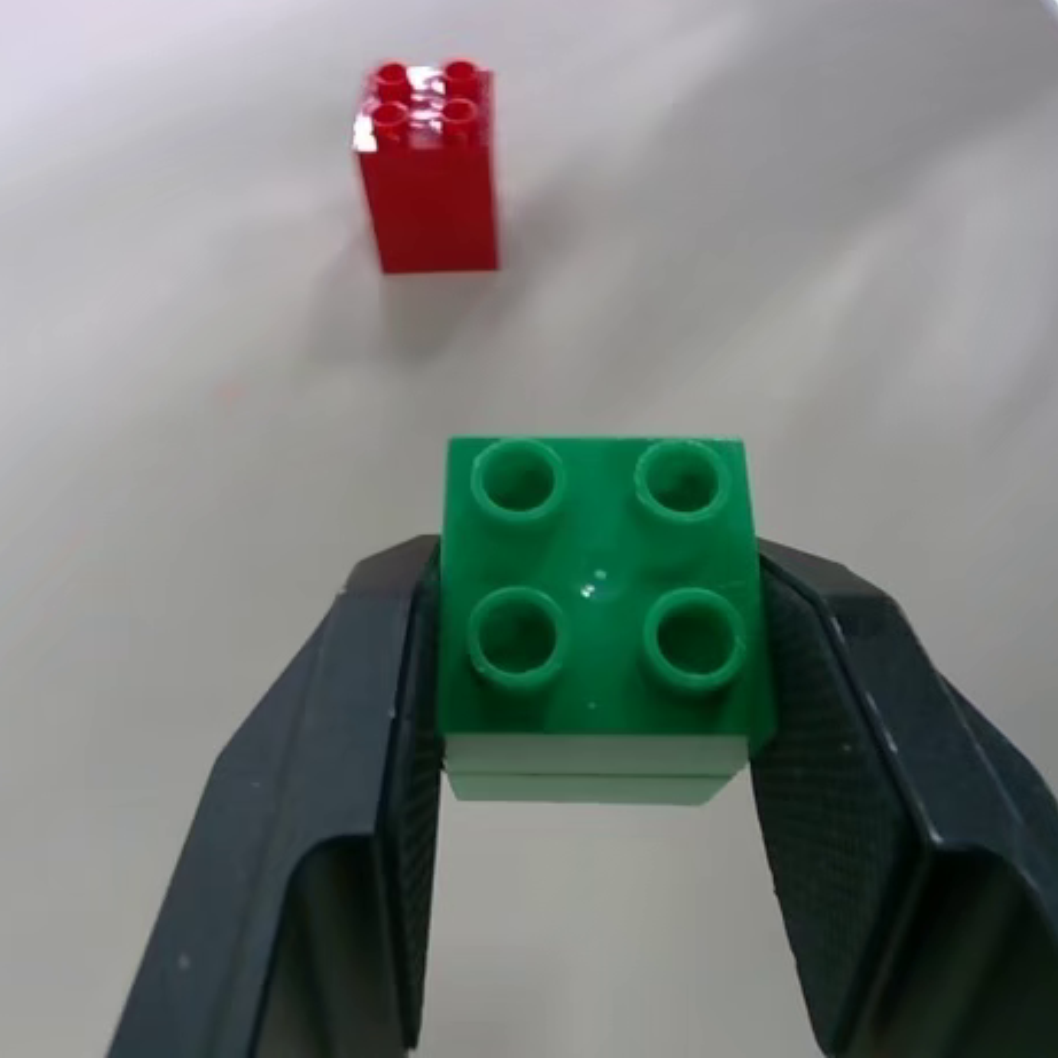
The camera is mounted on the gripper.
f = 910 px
The red cube located at (425, 118) length (centimeters)?
Answer: 5.1 centimeters, roughly.
Before the grasp: does the red cube located at (425, 118) fit within a 7 centimeters grip aperture?
Answer: yes
How far does the camera sit from the green cube located at (604, 673) (centimeters)?
Answer: That's 8.1 centimeters.
Please compute the straight-line distance between the red cube located at (425, 118) and the green cube located at (604, 673). Answer in centimeters.
Answer: About 17.7 centimeters, straight-line.
How far is the red cube located at (425, 118) from where the picture was taken (centimeters)?
Answer: It's about 21.7 centimeters away.
